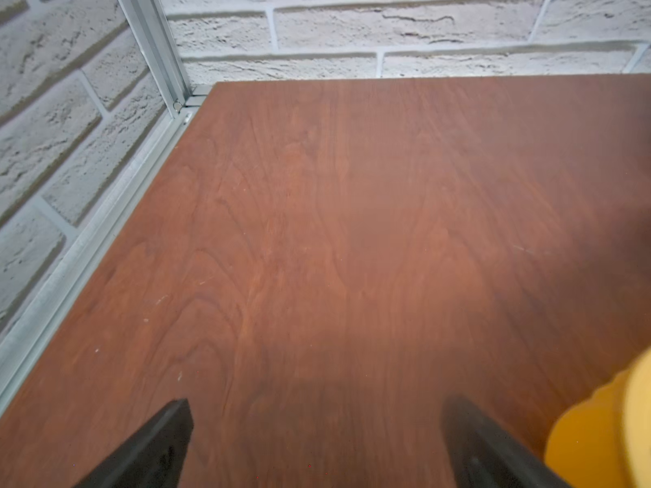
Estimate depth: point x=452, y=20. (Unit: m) 0.343 m
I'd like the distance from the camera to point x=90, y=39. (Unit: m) 0.260 m
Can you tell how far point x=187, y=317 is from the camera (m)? 0.183 m
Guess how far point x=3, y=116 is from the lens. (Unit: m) 0.194 m
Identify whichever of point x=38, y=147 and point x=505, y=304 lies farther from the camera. point x=38, y=147
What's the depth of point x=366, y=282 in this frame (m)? 0.188 m
